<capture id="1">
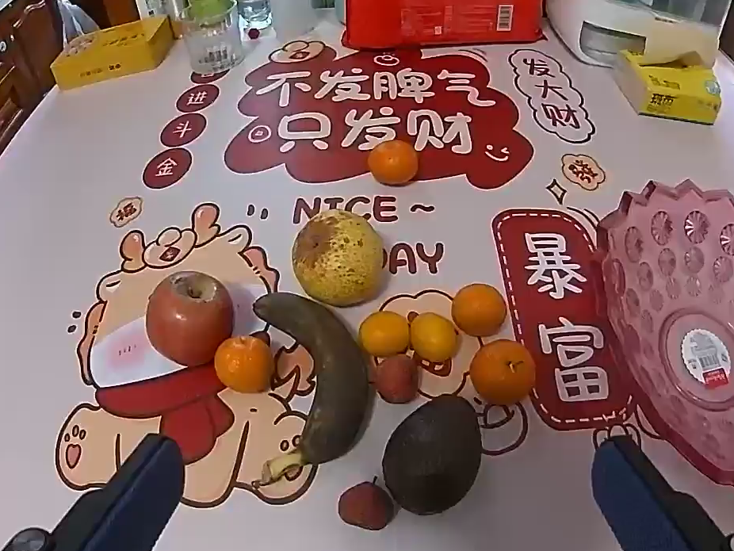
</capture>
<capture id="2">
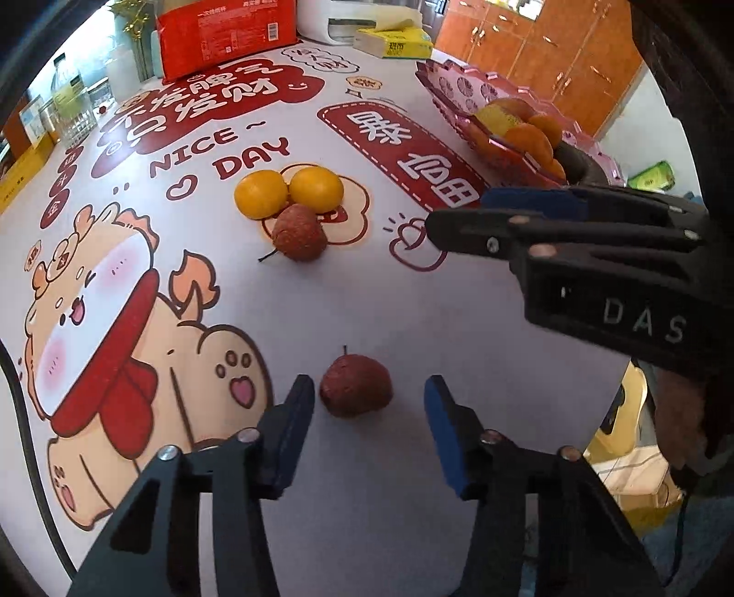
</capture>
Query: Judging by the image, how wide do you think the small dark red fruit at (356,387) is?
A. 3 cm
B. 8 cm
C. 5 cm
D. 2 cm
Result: A.
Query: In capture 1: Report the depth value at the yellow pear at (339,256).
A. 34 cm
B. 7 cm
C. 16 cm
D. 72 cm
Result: A.
